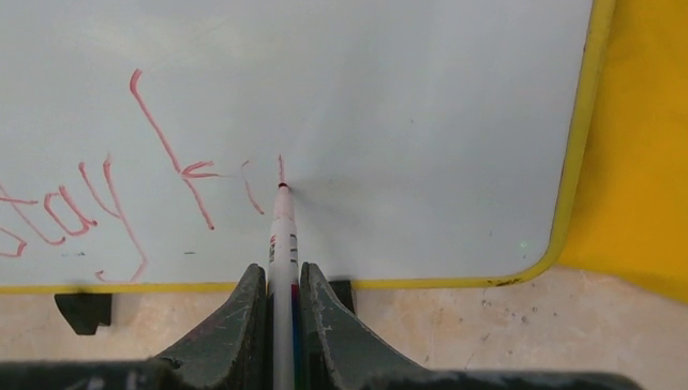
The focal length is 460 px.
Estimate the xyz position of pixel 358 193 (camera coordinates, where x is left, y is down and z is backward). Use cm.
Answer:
(-0.6, -0.1, -21.1)

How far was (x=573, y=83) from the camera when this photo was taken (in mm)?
177

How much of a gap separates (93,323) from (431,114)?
0.227 m

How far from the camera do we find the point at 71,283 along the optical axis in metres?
0.258

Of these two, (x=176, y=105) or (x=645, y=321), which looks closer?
(x=176, y=105)

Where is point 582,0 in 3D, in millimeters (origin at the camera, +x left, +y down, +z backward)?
(-78, -64, -160)

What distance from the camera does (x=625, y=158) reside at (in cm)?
22.5

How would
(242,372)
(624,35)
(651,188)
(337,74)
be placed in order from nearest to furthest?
(242,372) → (337,74) → (651,188) → (624,35)

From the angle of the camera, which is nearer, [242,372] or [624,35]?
[242,372]

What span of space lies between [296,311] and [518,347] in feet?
0.568

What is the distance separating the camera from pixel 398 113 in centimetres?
18.7

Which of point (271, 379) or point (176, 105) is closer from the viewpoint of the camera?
point (271, 379)

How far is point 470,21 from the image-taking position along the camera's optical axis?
0.541 ft

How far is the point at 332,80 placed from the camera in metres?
0.179

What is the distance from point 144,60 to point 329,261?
0.127m

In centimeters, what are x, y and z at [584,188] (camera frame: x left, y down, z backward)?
(-11.1, -0.3, -22.6)

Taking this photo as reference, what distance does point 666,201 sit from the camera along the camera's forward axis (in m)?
0.217

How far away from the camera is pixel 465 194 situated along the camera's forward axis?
0.683 ft

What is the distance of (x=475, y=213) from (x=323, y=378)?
0.160 meters

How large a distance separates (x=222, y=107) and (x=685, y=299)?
0.224m

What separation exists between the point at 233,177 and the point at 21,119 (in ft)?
0.318

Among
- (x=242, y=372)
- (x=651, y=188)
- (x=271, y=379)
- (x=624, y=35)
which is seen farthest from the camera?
(x=624, y=35)

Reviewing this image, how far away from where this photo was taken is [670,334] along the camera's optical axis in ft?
0.794
